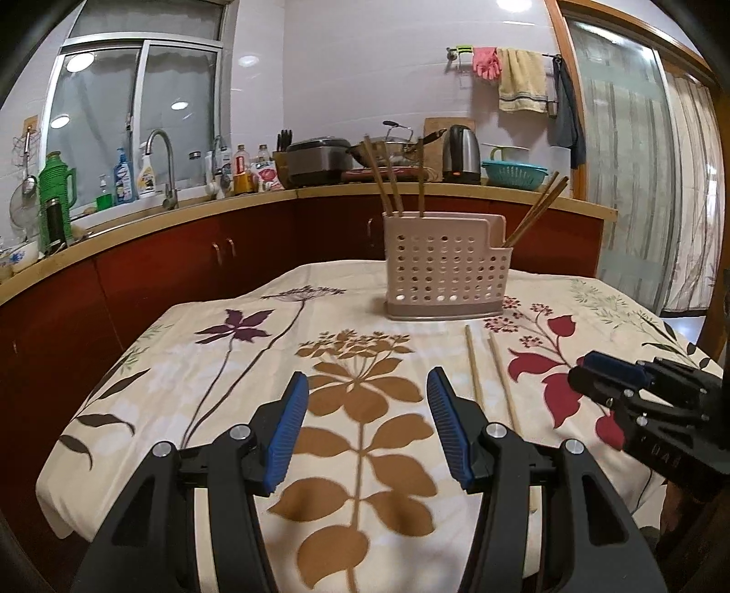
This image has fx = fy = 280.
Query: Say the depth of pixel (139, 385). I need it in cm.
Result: 26.0 centimeters
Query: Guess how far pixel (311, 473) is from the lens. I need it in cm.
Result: 18.2 centimeters
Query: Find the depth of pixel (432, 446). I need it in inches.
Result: 8.0 inches
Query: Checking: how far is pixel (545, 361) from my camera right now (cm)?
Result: 28.7 centimeters
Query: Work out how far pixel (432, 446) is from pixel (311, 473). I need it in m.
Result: 0.098 meters
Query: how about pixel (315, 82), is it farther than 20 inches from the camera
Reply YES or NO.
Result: YES
